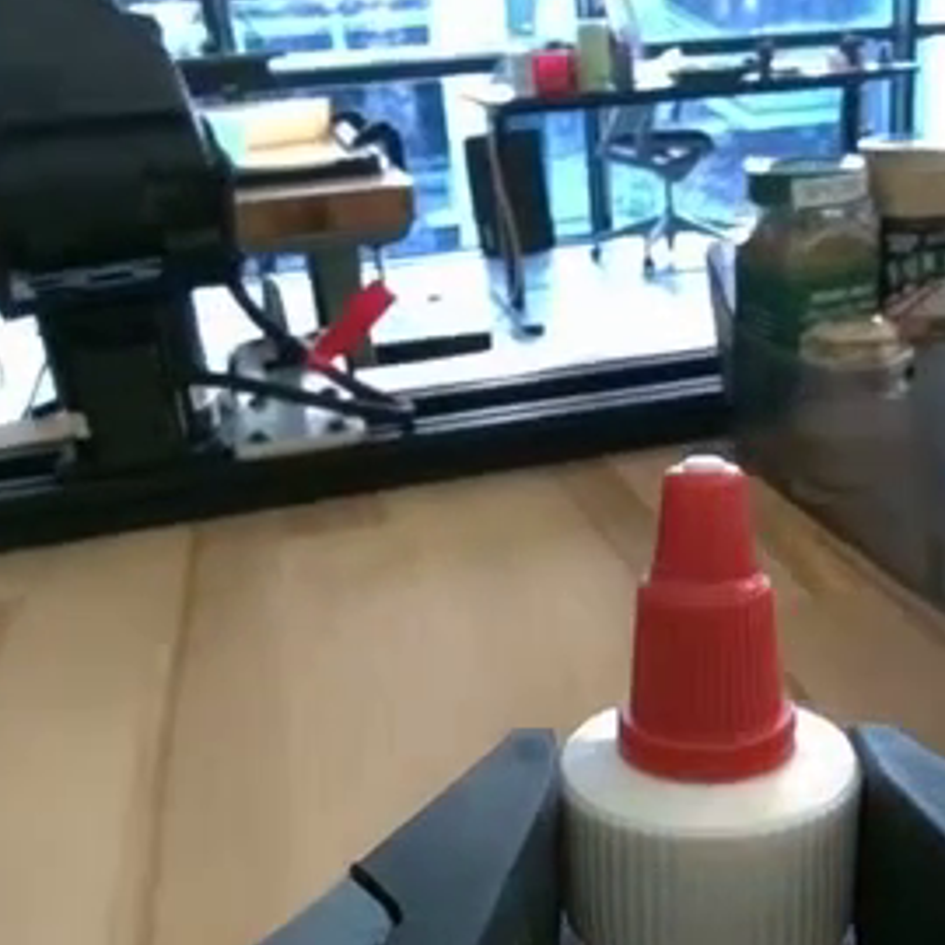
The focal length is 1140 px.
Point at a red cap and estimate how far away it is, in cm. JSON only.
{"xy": [705, 656], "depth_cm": 8.8}
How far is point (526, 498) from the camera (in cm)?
44.2
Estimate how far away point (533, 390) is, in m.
0.506
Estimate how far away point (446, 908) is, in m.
0.069
